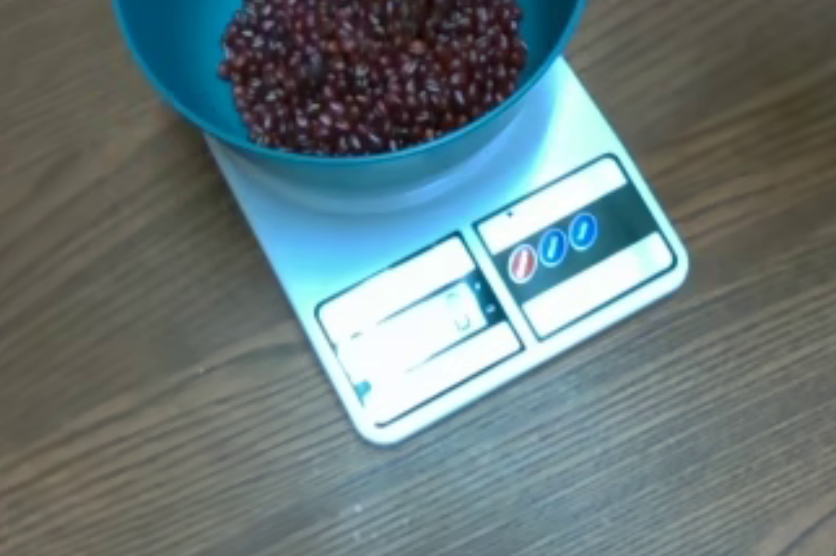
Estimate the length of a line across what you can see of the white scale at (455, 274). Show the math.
Actual size ≈ 15.2 cm
Opposite edges: (290, 297), (610, 131)
Size in the image = √((610 - 290)² + (297 - 131)²) = 360 px
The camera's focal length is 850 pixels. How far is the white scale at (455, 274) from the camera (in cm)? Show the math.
Depth = focal length × actual size / size in the image = 850 × 15.2 / 360 = 35.9 cm
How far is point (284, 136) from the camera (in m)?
0.331
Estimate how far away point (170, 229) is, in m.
0.377
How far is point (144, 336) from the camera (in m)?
0.363
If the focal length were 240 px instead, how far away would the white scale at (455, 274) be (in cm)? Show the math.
Depth = focal length × actual size / size in the image = 240 × 15.2 / 360 = 10.1 cm
